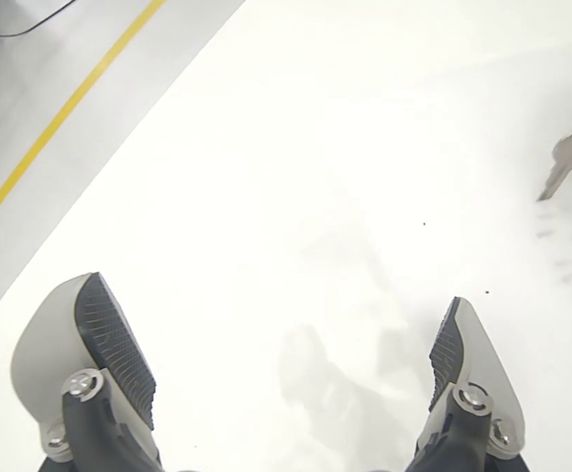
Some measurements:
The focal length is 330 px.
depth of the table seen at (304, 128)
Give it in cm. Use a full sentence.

The estimated depth of the table seen at (304, 128) from the camera is 28.5 cm.

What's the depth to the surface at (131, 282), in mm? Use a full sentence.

The distance from the camera to the surface at (131, 282) is 296 mm.

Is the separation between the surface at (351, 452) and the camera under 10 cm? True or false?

False

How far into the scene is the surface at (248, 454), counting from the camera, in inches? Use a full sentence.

The surface at (248, 454) has a depth from the camera of 8.5 in.

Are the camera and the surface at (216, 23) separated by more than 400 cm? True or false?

False

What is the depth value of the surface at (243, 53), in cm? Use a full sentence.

The surface at (243, 53) appears at a camera distance of 33.6 cm.

